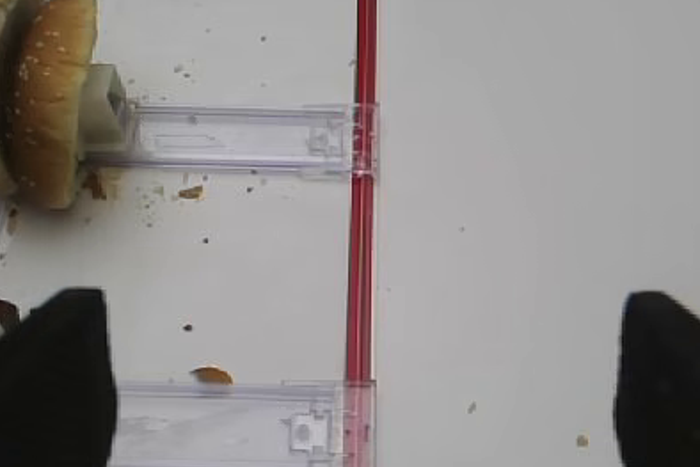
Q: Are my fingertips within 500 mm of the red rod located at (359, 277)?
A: yes
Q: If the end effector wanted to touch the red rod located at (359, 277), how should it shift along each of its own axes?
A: left 2 mm, then down 125 mm, then forward 219 mm
